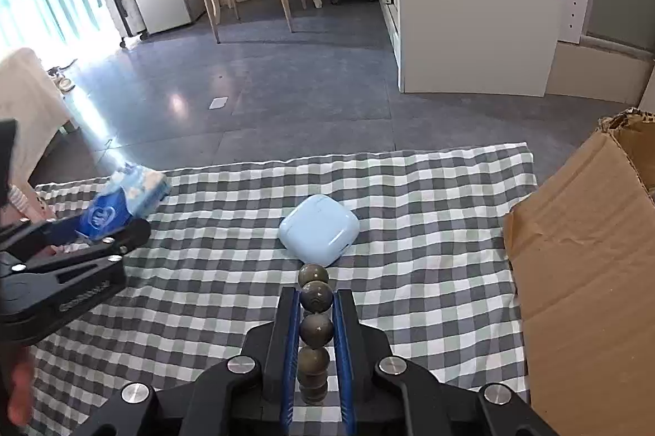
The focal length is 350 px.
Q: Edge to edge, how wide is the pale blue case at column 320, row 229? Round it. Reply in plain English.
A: The real width of the pale blue case at column 320, row 229 is roughly 5 cm.
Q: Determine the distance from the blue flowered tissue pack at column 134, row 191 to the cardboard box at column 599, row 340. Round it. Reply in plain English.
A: Going straight from the blue flowered tissue pack at column 134, row 191 to the cardboard box at column 599, row 340 covers 30 cm.
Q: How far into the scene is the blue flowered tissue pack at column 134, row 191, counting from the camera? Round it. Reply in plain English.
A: The depth at the blue flowered tissue pack at column 134, row 191 is 22 cm.
